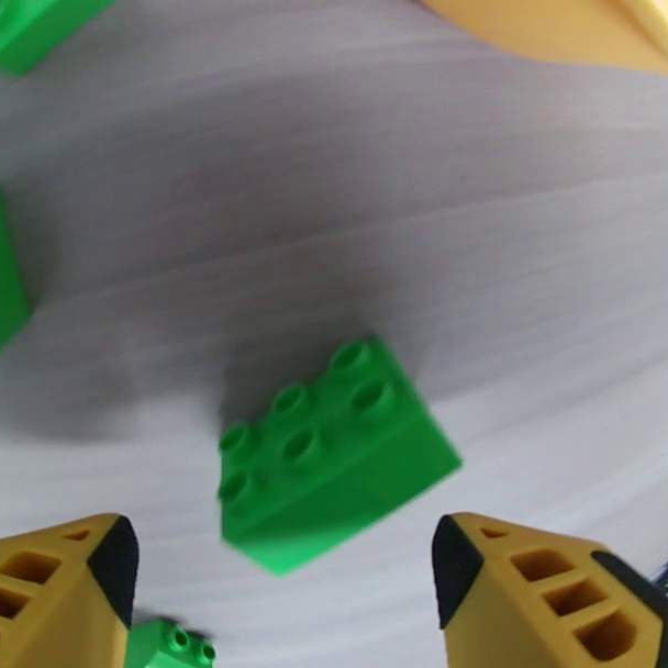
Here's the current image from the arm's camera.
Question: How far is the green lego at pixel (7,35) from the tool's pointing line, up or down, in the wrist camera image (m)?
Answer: up: 0.102 meters

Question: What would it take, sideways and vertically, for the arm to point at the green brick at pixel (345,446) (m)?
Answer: right: 0.011 meters / up: 0.028 meters

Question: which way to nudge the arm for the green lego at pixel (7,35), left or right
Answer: left

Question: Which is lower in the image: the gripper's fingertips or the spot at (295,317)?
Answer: the gripper's fingertips

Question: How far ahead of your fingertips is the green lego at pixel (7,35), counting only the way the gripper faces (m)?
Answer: 0.014 meters

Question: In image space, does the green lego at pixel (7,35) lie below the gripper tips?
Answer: no

